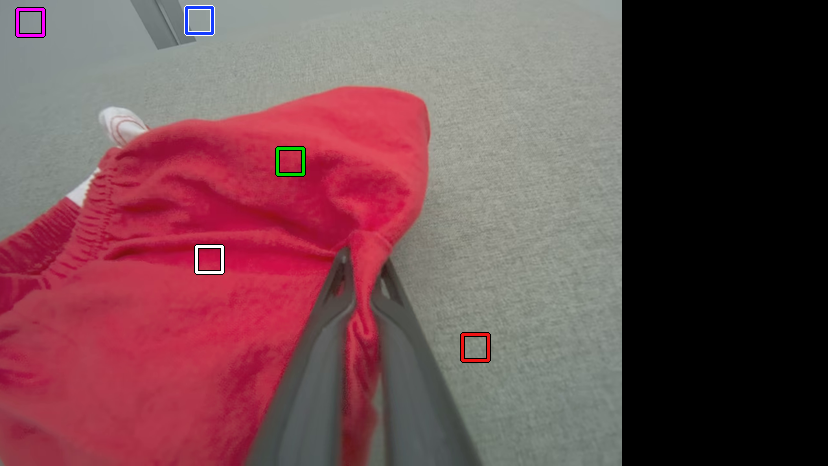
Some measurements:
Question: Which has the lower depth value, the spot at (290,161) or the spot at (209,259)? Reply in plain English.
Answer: It's the spot at (290,161).

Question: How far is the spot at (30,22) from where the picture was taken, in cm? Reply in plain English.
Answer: Depth: 59.6cm.

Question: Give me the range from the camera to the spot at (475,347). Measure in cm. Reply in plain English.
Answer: 10.2cm from the camera.

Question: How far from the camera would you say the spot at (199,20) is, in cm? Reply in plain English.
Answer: About 60.3cm from the camera.

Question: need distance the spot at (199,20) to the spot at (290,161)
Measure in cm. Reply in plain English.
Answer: About 65.0cm.

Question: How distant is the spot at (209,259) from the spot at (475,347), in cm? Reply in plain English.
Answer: Just about 10.0cm.

